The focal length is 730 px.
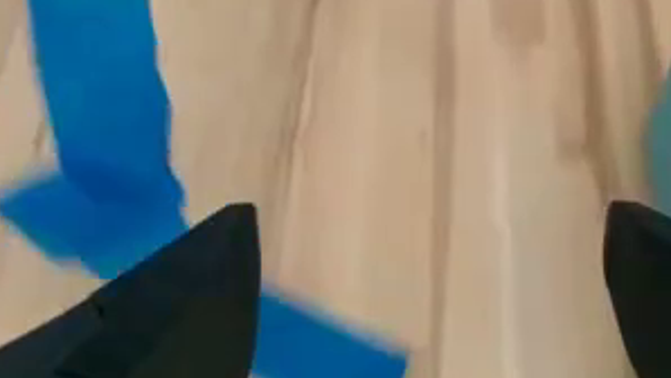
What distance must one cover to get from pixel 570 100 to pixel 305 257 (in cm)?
22.7

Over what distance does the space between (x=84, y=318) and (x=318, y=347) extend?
1.256 feet

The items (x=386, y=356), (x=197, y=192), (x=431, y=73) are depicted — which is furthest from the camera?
(x=431, y=73)

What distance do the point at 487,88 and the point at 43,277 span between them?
1.060ft

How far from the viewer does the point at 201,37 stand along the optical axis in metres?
0.540

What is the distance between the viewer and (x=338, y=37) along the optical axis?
543 millimetres

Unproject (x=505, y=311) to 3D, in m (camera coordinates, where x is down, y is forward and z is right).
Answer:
(0.075, 0.458, 0.106)

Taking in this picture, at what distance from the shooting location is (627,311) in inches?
3.90

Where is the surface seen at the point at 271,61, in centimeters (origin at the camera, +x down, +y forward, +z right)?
(-9.4, 53.2, -4.6)

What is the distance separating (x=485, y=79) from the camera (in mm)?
531

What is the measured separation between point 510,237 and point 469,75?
12.8cm

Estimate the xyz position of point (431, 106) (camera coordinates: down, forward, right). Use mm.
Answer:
(-59, 520, 69)

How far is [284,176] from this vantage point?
0.493m

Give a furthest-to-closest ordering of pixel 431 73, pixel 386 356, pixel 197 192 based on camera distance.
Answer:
pixel 431 73, pixel 197 192, pixel 386 356

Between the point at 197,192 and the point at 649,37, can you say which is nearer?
the point at 197,192

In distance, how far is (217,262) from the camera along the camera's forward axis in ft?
0.281

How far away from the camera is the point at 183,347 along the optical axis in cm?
7.6

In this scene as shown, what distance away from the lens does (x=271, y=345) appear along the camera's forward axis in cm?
44.5

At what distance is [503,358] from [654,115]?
19.5cm

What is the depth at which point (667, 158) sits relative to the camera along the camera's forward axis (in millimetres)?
454

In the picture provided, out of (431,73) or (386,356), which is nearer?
(386,356)

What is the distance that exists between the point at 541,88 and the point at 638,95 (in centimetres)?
7.3
